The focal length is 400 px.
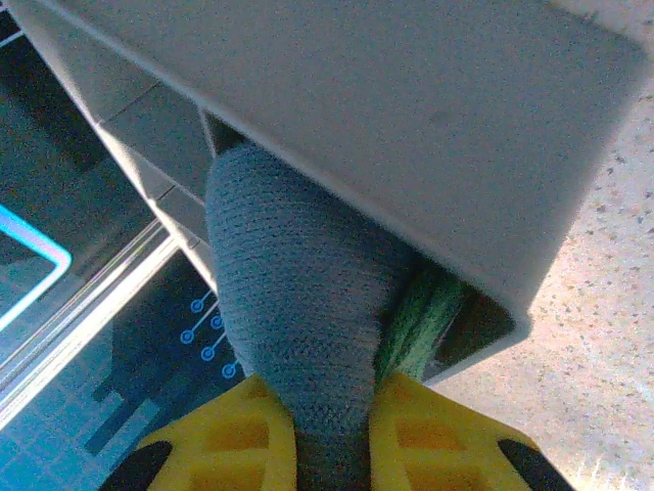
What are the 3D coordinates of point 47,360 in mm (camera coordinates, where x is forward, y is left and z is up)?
(488, 347, -137)

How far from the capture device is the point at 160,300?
1.819 ft

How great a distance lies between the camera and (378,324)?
0.08m

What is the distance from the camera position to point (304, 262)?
0.07m

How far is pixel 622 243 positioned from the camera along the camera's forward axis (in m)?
0.14

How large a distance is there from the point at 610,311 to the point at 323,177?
16.6cm

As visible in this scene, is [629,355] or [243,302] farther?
[629,355]

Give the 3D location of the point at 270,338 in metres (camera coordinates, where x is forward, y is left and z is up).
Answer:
(0.074, 0.011, -0.016)

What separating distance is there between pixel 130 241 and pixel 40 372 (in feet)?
0.63

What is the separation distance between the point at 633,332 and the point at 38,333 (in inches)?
23.36

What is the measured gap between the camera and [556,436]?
0.33m

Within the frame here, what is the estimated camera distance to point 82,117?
355 mm

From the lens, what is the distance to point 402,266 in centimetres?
8.3

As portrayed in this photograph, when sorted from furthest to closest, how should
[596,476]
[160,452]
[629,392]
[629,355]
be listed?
1. [596,476]
2. [629,392]
3. [629,355]
4. [160,452]

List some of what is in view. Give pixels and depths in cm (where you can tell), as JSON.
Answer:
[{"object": "grey tray", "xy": [409, 123]}, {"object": "rolled grey-blue sock", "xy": [296, 297], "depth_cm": 7.4}]

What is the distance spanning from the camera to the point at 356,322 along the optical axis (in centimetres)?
7.6

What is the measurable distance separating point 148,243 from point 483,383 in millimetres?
450

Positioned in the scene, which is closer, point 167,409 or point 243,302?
point 243,302
